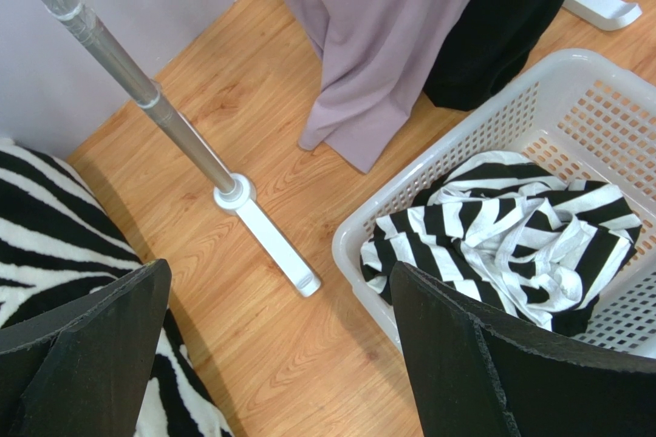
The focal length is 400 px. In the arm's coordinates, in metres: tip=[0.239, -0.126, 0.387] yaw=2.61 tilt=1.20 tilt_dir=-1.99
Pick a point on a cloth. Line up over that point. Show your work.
Cloth: pixel (523, 237)
Going straight down, the gripper lands at: (368, 325)
Offset right in the picture ≈ 0.161 m
Offset up in the picture ≈ 0.075 m
Picture right, in the arm's axes = (cos(yaw), sin(yaw)) = (cos(2.61), sin(2.61)) = (-0.862, 0.507)
Picture up, in the arm's axes = (-sin(yaw), cos(yaw)) = (-0.507, -0.862)
Move = offset right × picture right + offset up × picture up = 0.161 × (-0.862, 0.507) + 0.075 × (-0.507, -0.862) = (-0.177, 0.017) m
Goal = tip + move = (0.239, -0.126) + (-0.177, 0.017) = (0.062, -0.109) m
Length of the move = √((-0.177)² + 0.017²) = 0.178 m
Lined up before moving (within 0.02 m)? 0.178 ≥ 0.02, so no
